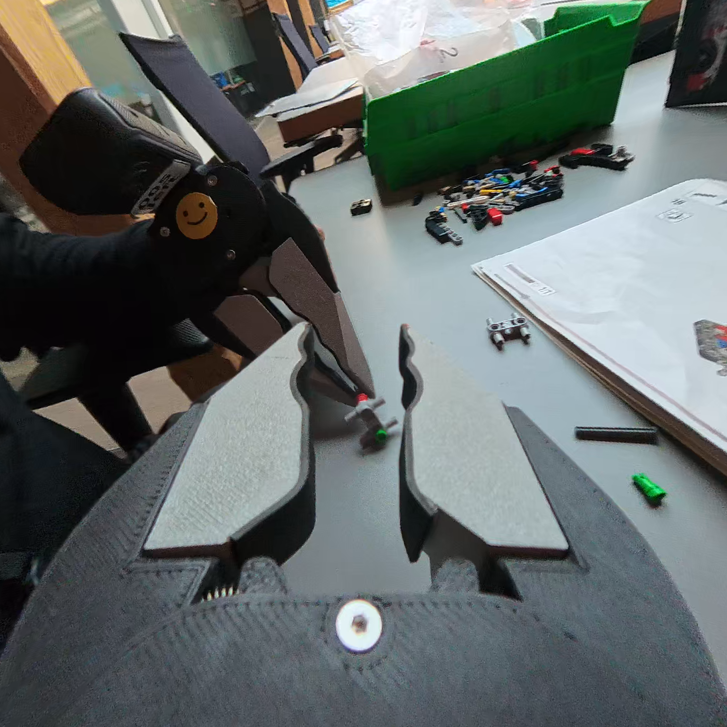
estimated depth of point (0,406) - 25 cm.
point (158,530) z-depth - 6 cm.
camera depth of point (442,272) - 32 cm.
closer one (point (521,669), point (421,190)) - Point (521,669).
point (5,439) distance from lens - 25 cm.
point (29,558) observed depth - 21 cm.
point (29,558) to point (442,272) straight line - 33 cm.
